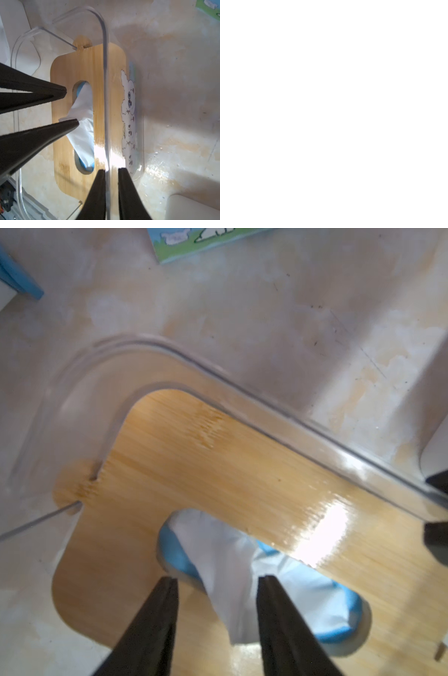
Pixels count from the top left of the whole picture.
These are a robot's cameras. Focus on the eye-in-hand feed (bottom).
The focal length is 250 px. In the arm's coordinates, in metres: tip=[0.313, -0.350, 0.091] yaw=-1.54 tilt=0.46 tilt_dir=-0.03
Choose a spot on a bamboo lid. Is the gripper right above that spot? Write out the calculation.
Bamboo lid: pixel (201, 469)
Where the gripper would land: (214, 586)
Error right in the image ≈ -0.005 m
Error up in the image ≈ 0.043 m
Image right, in the arm's axes = (cos(yaw), sin(yaw)) = (cos(-1.54), sin(-1.54)) = (0.031, -1.000)
Image up, in the arm's axes = (-sin(yaw), cos(yaw)) = (1.000, 0.031)
Move = error right × image right + error up × image up = -0.005 × (0.031, -1.000) + 0.043 × (1.000, 0.031) = (0.043, 0.006) m
New position = tip + move = (0.313, -0.350) + (0.043, 0.006) = (0.356, -0.344) m
Distance to move = √(0.043² + 0.006²) = 0.043 m
Lined up (within 0.02 m)? 0.043 ≥ 0.02, so no
